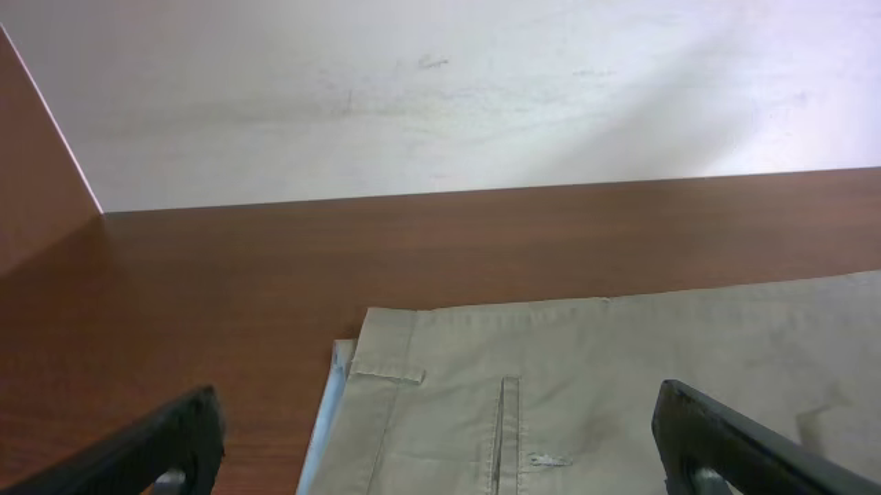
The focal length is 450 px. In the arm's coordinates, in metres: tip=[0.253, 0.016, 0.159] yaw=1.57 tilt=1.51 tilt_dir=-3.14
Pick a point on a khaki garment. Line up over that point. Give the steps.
Khaki garment: at (500, 393)
Going straight down, the gripper lands: below the picture
Error right in the picture: about 0.027 m
Error up in the picture: about 0.157 m
Picture right, in the arm's axes = (cos(yaw), sin(yaw)) = (cos(1.57), sin(1.57)) = (0.001, 1.000)
Picture up, in the arm's axes = (-sin(yaw), cos(yaw)) = (-1.000, 0.001)
Move = error right * picture right + error up * picture up = 0.027 * (0.001, 1.000) + 0.157 * (-1.000, 0.001) = (-0.157, 0.027) m
Goal = tip + move = (0.253, 0.016) + (-0.157, 0.027) = (0.096, 0.043) m
Distance to move = sqrt((-0.157)^2 + 0.027^2) = 0.159 m
Lined up already (within 0.02 m)? 0.159 >= 0.02, so no
